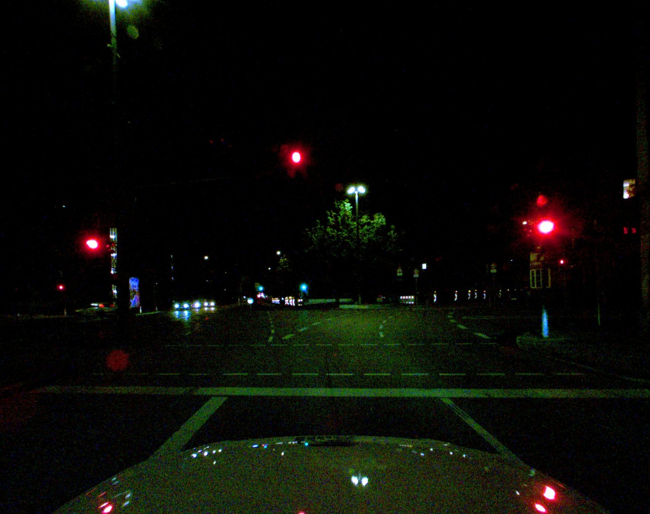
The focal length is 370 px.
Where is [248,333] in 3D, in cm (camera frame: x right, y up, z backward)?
(-322, -316, -1540)

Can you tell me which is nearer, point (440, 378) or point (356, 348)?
point (440, 378)

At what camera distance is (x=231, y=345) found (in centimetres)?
1152

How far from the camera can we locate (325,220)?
44920 millimetres

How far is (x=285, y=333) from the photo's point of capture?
14772 mm

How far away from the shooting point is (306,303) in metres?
50.0

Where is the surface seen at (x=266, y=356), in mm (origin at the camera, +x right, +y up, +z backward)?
(-1500, -2487, -9288)

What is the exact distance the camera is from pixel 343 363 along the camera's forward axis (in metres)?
8.02

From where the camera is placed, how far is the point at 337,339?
12271 mm

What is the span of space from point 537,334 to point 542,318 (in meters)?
7.25

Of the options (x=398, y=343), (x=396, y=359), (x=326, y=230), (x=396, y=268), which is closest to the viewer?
(x=396, y=359)

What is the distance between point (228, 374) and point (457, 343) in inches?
269

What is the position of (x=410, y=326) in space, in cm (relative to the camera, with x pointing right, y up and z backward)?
(369, -299, -1609)

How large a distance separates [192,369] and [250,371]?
1.33m

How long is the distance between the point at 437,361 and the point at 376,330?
7016 mm

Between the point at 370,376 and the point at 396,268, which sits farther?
the point at 396,268

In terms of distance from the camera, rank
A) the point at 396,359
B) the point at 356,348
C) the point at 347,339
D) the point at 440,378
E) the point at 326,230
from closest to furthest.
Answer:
1. the point at 440,378
2. the point at 396,359
3. the point at 356,348
4. the point at 347,339
5. the point at 326,230

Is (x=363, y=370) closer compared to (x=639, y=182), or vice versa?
(x=363, y=370)

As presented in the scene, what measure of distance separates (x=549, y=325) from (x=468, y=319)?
415cm

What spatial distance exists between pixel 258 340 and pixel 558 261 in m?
26.5

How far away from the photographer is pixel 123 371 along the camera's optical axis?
7.71m

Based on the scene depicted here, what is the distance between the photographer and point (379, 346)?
34.4ft

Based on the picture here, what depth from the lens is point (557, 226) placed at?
97.1ft
